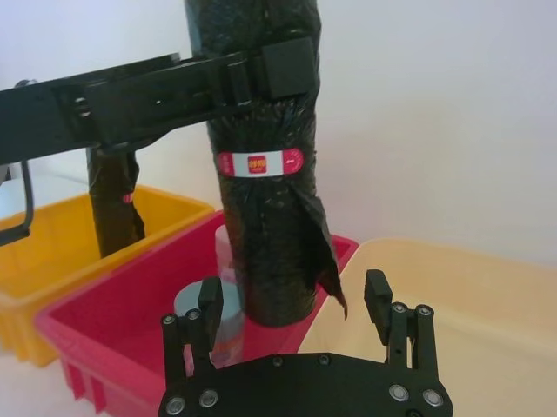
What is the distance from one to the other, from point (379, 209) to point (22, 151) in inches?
15.58

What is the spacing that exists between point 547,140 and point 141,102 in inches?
15.37

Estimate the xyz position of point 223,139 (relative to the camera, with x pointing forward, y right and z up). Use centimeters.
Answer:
(13.9, -2.1, 2.8)

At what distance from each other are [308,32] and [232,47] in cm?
2.8

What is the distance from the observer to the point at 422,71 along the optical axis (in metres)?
0.363

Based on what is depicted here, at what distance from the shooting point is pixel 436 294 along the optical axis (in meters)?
0.365

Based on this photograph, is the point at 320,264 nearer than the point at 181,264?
Yes

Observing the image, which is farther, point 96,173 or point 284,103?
point 96,173

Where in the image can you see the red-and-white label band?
(259,162)

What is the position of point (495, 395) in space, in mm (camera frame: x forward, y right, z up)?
(281, 182, -155)

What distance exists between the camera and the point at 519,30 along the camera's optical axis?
0.326 metres

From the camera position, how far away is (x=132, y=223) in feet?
1.369

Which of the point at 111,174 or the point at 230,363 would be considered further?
the point at 111,174

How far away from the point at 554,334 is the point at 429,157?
213mm

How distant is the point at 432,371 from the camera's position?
4.83 inches

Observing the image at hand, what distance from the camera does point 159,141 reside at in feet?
1.893

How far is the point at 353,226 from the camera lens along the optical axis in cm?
47.3

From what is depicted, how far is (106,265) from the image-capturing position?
0.307 metres
